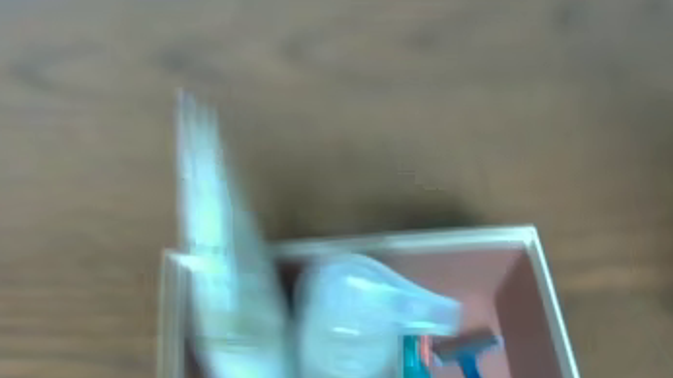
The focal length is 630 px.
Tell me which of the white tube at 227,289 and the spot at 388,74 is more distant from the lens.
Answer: the spot at 388,74
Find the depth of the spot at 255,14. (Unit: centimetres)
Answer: 54.9 centimetres
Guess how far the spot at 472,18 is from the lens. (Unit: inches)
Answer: 21.8 inches
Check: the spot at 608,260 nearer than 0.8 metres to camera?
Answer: yes
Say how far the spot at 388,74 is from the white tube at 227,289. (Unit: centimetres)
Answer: 34.0 centimetres
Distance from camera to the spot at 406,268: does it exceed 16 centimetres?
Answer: yes
